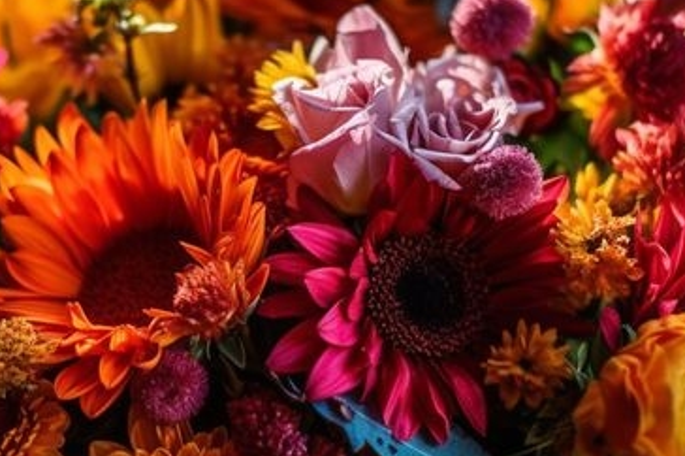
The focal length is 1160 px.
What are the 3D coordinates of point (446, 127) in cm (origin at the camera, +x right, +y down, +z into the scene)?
(5, -4, 51)

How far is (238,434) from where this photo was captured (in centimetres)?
50

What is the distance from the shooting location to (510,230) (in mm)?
512

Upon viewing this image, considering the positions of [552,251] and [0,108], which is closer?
[552,251]

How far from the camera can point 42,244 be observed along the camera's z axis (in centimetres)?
53

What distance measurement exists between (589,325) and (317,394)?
0.41 ft

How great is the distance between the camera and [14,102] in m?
0.64

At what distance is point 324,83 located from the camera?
52 cm

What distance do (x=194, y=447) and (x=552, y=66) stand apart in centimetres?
29

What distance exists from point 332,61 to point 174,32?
129 millimetres

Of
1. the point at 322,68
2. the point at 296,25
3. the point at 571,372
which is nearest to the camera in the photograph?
the point at 571,372

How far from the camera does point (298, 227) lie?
0.49 m

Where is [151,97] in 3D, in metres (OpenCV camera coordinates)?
(-0.11, -0.07, 0.65)

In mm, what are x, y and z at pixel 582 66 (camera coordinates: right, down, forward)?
(118, -80, 580)

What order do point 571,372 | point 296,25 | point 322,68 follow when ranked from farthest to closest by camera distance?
point 296,25
point 322,68
point 571,372

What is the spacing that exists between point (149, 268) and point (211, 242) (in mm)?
55

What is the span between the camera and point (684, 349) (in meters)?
0.44

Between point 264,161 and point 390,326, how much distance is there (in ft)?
0.33

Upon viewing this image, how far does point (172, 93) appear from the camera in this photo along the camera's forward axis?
670 millimetres

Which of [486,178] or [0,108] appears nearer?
[486,178]

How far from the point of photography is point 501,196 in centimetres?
48

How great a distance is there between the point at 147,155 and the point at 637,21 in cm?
24

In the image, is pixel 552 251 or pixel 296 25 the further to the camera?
pixel 296 25
